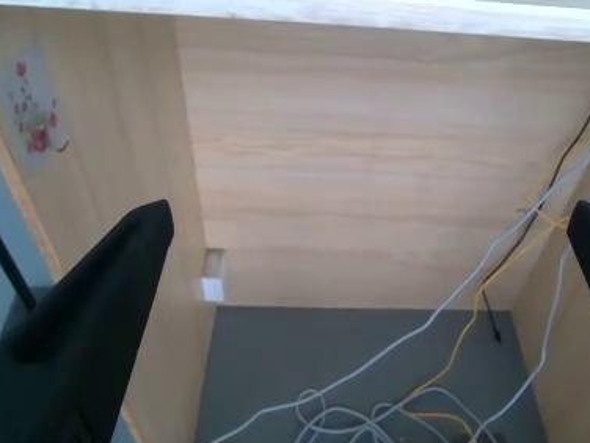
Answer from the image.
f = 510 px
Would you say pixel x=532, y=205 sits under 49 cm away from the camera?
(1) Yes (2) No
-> 2
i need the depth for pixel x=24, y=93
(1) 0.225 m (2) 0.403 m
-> 2
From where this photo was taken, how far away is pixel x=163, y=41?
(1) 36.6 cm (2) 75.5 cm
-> 2
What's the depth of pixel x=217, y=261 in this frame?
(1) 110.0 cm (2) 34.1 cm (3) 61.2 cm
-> 1
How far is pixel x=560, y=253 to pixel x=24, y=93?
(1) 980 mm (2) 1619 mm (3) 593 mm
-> 1
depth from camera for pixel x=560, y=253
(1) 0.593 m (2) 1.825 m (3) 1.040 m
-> 3
